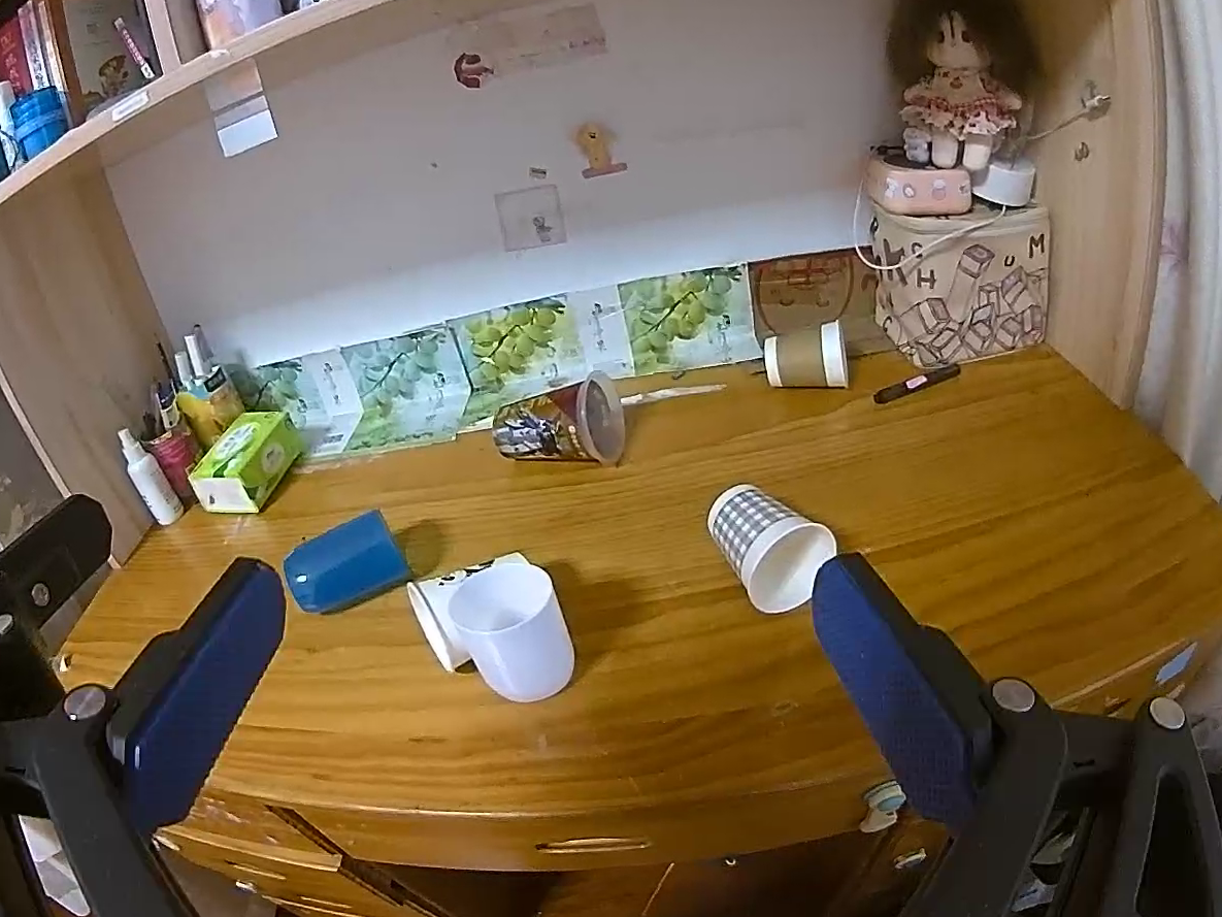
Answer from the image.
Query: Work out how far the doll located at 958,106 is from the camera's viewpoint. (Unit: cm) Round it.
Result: about 50 cm
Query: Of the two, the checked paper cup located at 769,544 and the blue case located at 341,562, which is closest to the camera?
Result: the checked paper cup
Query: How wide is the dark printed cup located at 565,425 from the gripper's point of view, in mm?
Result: about 70 mm
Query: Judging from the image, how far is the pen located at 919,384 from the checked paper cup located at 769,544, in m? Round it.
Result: about 0.32 m
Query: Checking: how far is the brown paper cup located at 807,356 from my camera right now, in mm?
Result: about 601 mm
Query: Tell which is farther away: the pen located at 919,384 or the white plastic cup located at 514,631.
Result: the pen
